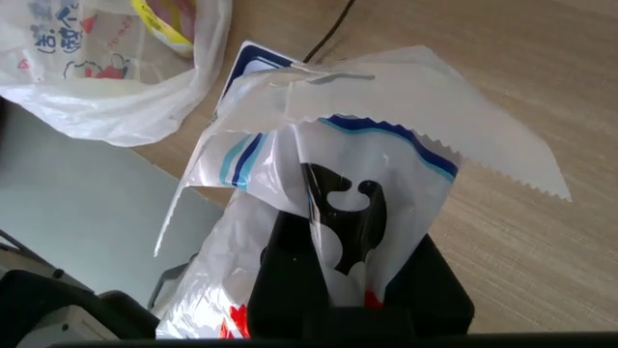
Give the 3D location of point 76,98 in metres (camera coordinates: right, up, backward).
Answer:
(-0.242, 0.081, -0.328)

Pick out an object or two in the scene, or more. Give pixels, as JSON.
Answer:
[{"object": "white crinkly plastic snack bag", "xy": [387, 126]}]

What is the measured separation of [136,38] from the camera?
17.42 inches

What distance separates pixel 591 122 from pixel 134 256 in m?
1.369

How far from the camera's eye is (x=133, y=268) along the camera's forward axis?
1214mm

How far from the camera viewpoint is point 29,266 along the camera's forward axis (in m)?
0.384

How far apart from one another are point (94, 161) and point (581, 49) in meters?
1.561

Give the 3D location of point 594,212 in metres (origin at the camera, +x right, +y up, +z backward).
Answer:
(0.277, -0.036, -0.302)

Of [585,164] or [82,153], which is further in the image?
[82,153]

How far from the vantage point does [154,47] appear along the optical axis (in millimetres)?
432

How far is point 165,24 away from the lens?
35.0cm

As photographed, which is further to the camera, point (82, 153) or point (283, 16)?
point (82, 153)

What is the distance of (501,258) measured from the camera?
315 millimetres

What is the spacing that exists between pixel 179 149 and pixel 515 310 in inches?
16.64

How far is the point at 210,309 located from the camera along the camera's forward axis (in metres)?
0.107

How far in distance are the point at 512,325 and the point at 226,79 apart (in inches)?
16.51

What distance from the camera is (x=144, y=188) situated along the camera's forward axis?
1256 millimetres
